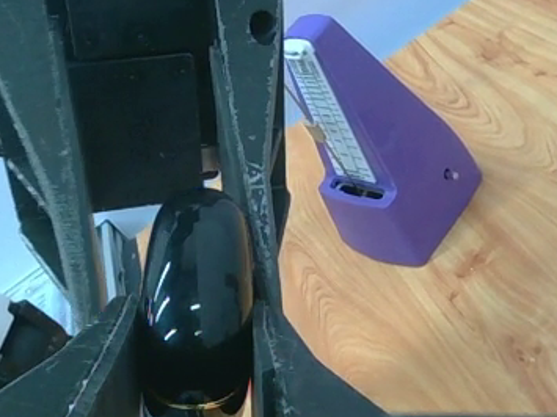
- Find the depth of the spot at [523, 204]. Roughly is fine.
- 54 cm
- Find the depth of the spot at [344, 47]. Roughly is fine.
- 48 cm
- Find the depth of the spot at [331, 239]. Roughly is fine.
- 62 cm
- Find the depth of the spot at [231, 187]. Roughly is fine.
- 17 cm
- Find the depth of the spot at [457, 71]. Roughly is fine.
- 69 cm
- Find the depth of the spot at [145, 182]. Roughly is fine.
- 20 cm
